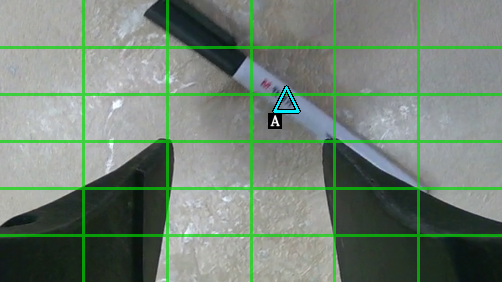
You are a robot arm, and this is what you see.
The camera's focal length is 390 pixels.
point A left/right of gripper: Right
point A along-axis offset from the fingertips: 0.02 m
